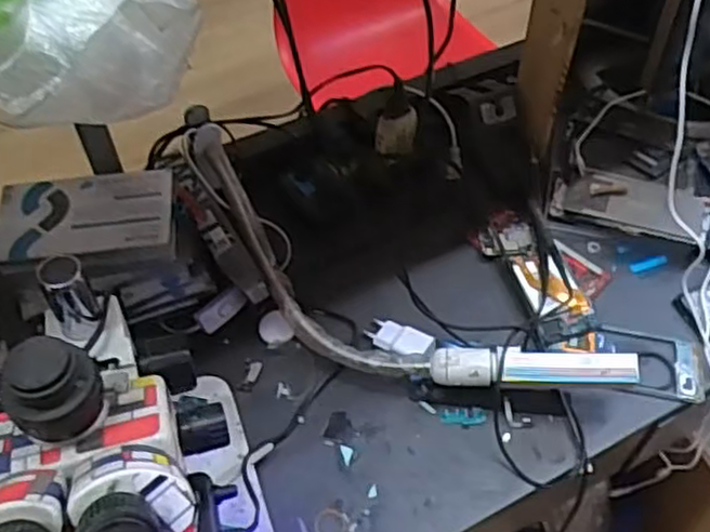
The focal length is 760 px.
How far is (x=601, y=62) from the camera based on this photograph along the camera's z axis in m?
1.036

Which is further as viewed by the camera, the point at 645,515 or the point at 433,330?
the point at 645,515

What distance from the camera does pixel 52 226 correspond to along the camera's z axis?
73.1 cm

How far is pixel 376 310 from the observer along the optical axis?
32.83 inches

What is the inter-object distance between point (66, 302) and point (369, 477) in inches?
12.89

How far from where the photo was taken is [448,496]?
28.27 inches

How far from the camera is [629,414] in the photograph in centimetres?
76.1

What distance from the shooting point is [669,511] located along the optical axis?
1367 mm

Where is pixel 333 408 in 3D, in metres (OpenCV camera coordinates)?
(-0.021, 0.143, 0.766)

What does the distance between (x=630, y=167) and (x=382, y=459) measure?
0.467m

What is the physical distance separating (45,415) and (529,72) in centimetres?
68.9

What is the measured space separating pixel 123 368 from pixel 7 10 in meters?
0.286

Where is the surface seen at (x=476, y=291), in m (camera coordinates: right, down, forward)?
(0.137, 0.029, 0.849)

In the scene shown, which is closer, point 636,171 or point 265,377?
point 265,377

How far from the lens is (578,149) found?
3.064 feet

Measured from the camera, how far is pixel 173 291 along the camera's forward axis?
79.3 cm

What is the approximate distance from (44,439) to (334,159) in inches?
21.15

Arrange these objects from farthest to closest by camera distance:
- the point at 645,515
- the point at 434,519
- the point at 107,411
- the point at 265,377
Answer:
the point at 645,515 → the point at 265,377 → the point at 434,519 → the point at 107,411

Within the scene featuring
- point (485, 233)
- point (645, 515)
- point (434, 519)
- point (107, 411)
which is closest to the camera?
point (107, 411)

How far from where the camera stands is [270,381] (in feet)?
2.571

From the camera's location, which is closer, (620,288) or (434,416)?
(434,416)

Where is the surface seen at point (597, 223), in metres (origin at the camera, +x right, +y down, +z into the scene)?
(0.284, -0.050, 0.877)

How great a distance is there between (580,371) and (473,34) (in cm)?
116.2
